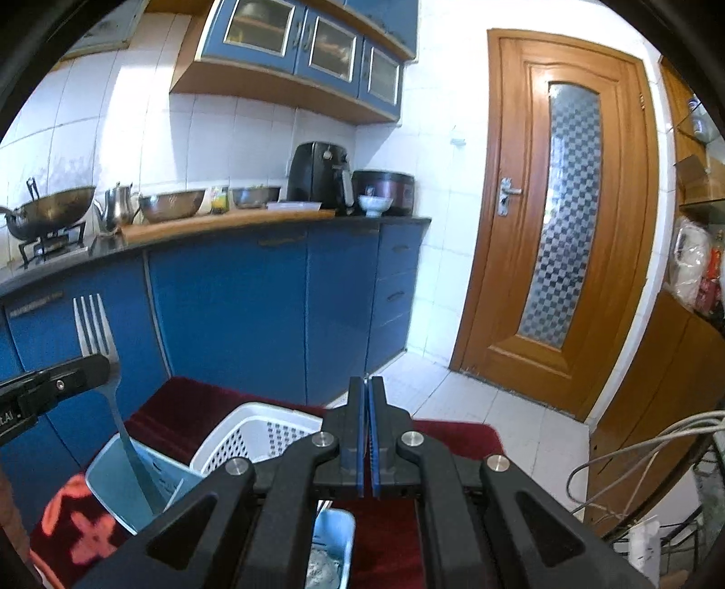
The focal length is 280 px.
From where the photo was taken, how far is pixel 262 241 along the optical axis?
673 mm

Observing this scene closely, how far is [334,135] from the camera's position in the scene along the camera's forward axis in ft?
4.327

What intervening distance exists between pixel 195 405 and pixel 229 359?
0.349 m

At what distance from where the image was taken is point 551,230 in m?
1.004

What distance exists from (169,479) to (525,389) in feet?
4.999

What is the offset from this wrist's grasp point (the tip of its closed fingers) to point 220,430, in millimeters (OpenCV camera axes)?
(-150, 83, 116)

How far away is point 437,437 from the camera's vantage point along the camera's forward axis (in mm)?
366

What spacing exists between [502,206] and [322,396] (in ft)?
3.863

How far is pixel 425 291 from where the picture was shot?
1.501 m

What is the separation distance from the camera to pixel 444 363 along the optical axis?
156.2cm

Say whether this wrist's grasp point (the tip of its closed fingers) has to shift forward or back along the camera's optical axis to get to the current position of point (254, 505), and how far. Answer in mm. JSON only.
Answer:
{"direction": "back", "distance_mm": 72}

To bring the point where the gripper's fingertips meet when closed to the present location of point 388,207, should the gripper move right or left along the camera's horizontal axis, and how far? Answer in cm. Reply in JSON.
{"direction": "right", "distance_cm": 10.4}

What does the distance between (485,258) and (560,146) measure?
69.3cm

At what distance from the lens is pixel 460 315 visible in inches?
55.85

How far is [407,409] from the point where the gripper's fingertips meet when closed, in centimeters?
118.4

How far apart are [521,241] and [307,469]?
133.1cm

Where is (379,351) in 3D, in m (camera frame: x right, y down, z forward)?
(0.084, 0.188, 1.416)

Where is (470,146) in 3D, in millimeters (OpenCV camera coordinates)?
(519, -823, 1102)

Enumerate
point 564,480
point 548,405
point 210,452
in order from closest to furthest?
point 210,452 → point 564,480 → point 548,405

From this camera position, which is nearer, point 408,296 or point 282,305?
point 282,305

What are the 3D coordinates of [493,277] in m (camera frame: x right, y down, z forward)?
(0.629, -0.180, 1.239)

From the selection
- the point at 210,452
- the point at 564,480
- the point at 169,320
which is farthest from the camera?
the point at 564,480

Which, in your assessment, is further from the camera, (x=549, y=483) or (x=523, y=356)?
(x=523, y=356)

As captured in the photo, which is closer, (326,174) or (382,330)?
(326,174)

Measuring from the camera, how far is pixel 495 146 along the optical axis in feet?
3.347

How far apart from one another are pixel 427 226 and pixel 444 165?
341 mm

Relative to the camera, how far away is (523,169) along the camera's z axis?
987 millimetres
